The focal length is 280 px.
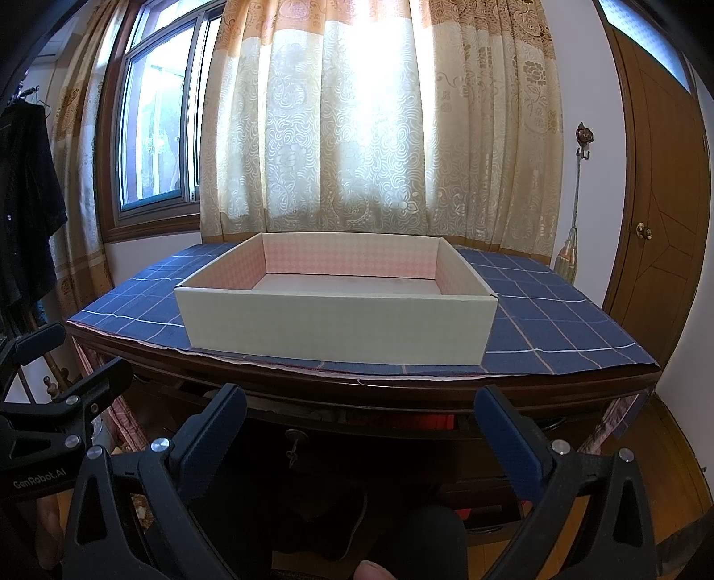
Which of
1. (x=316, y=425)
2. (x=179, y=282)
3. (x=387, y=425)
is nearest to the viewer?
(x=316, y=425)

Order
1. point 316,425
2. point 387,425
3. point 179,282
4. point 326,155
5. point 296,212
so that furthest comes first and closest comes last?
point 296,212 → point 326,155 → point 179,282 → point 387,425 → point 316,425

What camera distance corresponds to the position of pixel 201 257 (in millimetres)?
684

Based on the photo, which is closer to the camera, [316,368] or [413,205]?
[316,368]

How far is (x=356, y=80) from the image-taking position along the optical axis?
21.85 inches

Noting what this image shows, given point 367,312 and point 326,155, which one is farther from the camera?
point 326,155

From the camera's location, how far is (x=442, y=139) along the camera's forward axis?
609mm

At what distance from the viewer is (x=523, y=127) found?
1.757 ft

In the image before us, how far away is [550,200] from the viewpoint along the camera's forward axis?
0.640 meters

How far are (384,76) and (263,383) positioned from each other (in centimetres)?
77.2

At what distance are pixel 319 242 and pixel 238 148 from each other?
48.7 cm

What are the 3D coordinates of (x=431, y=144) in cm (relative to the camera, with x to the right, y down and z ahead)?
(19.3, -43.8, 62.8)

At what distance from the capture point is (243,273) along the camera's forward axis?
45.4 centimetres

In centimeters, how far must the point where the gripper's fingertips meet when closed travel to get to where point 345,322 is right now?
15.5

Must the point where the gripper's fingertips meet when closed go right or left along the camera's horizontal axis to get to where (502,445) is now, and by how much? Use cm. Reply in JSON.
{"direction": "right", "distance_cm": 4.9}

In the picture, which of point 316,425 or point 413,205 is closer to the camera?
point 316,425

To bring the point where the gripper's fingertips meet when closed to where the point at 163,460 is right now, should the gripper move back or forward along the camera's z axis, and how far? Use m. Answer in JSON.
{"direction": "back", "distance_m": 0.077}

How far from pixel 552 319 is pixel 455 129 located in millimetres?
537

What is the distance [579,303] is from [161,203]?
4.846 ft

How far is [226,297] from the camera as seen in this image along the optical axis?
279mm

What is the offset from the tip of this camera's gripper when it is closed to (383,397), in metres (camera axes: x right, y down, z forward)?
(0.024, 0.062, 0.158)

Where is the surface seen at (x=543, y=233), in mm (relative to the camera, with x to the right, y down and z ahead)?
(578, -233, 703)

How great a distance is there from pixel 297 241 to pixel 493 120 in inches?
24.53

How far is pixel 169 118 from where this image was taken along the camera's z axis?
0.750m

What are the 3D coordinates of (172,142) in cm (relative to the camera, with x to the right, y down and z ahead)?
(-79.6, -69.7, 80.0)

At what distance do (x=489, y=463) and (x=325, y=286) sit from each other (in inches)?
15.59

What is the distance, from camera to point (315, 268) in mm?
552
